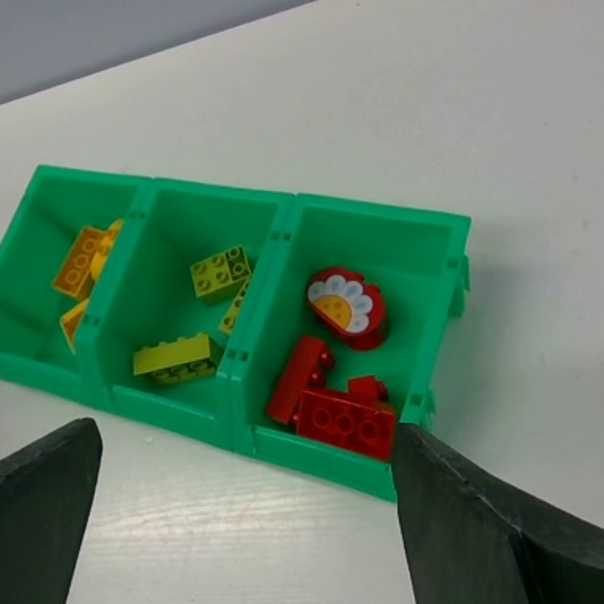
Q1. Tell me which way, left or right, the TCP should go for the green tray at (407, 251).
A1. Right.

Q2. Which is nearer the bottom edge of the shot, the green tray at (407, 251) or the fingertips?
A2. The fingertips.

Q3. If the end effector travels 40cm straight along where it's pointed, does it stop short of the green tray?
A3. No.

